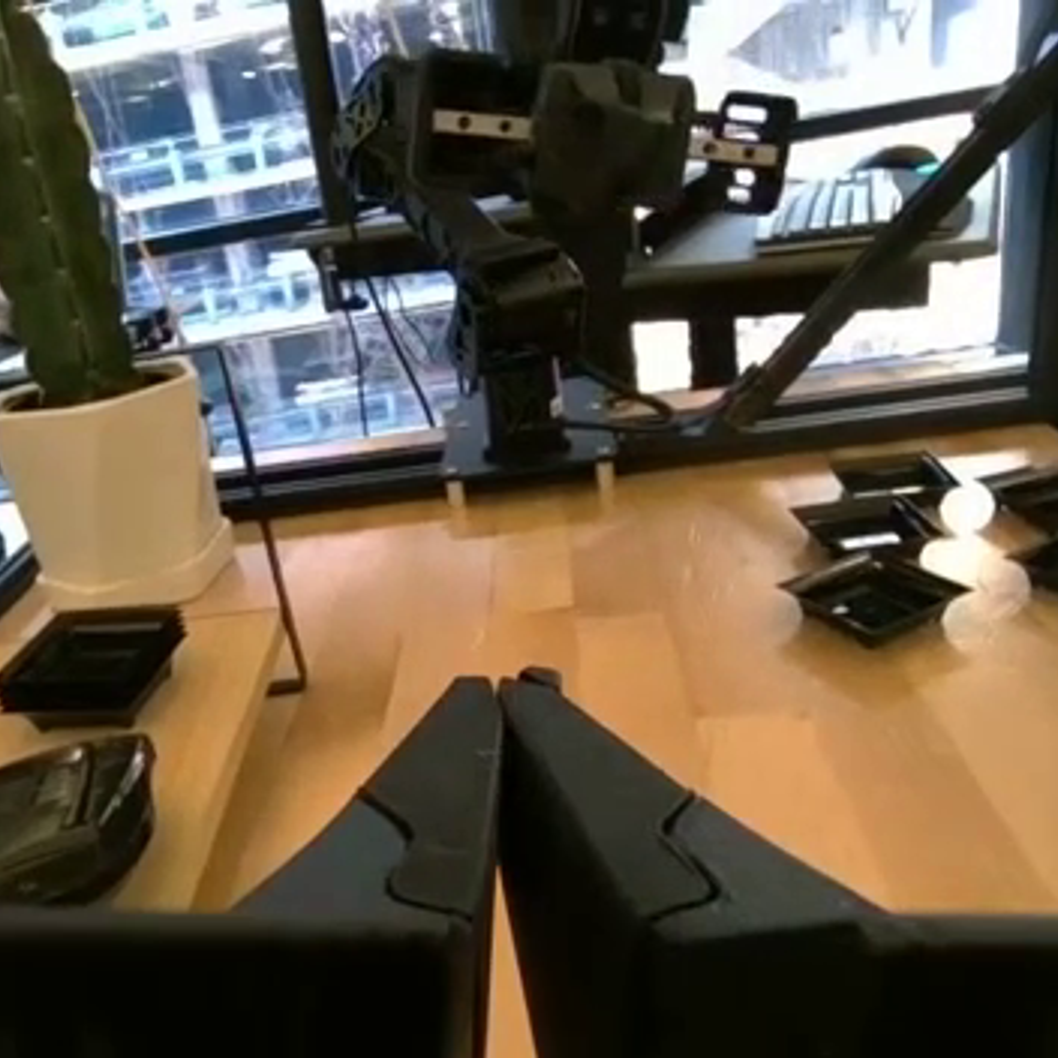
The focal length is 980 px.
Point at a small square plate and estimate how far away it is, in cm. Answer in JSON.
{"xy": [870, 524], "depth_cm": 56.1}
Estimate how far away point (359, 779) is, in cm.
43.6
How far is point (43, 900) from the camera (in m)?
0.295
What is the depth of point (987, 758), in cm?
37.8
